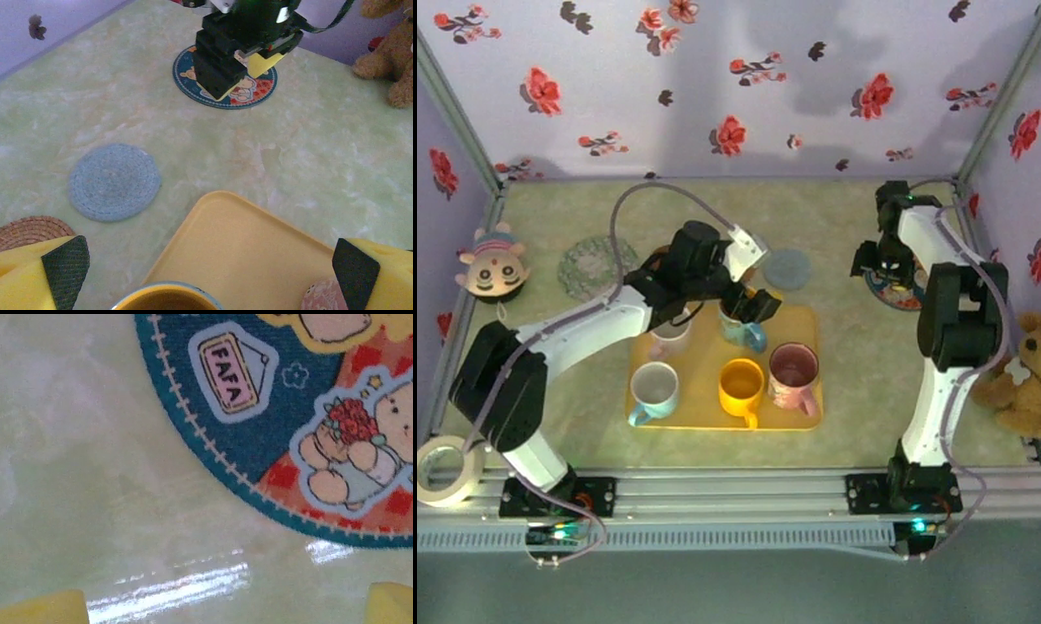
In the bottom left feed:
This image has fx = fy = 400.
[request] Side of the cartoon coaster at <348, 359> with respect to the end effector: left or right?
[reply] Right.
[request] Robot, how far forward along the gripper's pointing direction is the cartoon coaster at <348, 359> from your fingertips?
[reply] 5.6 cm.
